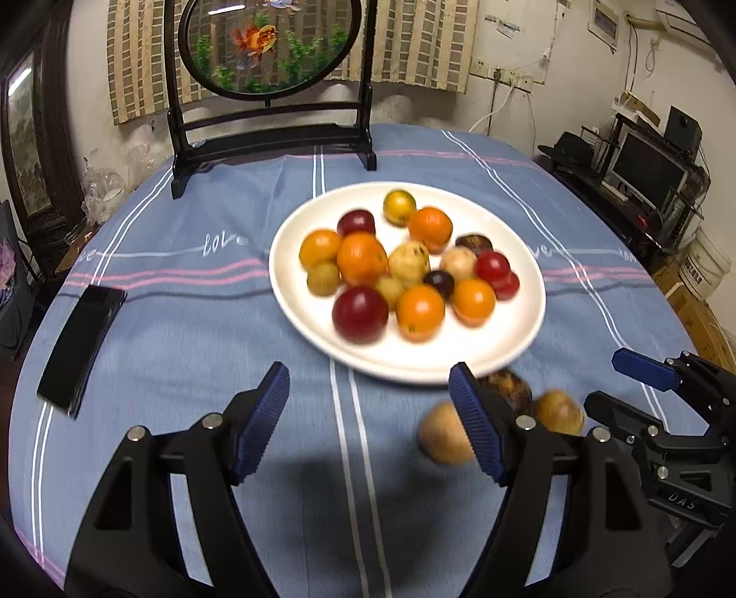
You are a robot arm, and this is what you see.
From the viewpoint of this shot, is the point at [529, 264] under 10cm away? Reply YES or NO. NO
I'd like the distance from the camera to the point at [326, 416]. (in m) 0.175m
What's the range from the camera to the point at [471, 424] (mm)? 87mm
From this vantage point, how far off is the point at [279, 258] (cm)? 23.7cm
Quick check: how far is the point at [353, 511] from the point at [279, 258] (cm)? 20.4cm
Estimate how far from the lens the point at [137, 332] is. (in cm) 19.8cm
